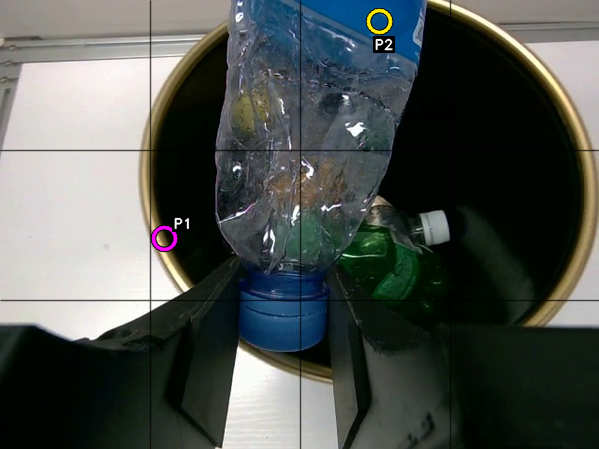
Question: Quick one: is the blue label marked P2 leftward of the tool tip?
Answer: No

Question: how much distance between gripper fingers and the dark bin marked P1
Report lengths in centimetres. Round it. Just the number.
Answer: 6

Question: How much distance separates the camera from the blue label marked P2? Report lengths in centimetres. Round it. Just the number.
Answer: 12

